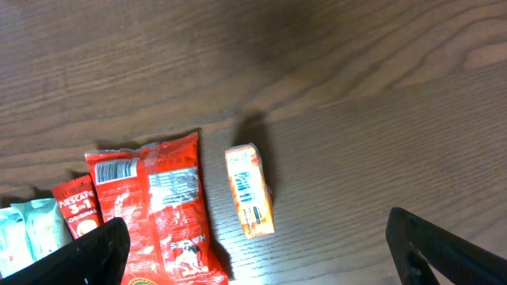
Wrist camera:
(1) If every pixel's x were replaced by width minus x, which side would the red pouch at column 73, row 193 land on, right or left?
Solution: Right.
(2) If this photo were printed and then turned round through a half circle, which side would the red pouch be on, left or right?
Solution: Right.
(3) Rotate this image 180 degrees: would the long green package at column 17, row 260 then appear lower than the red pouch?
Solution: No.
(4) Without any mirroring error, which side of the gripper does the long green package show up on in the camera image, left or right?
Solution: Left.
